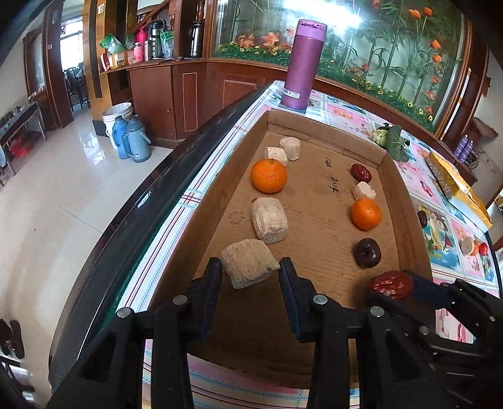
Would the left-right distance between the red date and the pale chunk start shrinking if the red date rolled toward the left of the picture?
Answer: yes
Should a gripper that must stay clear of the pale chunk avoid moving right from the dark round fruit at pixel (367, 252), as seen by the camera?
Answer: no
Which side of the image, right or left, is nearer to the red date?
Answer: right
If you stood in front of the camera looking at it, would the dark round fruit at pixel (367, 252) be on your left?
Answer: yes
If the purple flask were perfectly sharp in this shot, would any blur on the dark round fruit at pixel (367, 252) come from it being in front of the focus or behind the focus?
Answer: in front of the focus
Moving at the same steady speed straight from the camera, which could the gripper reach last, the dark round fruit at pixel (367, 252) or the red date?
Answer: the red date
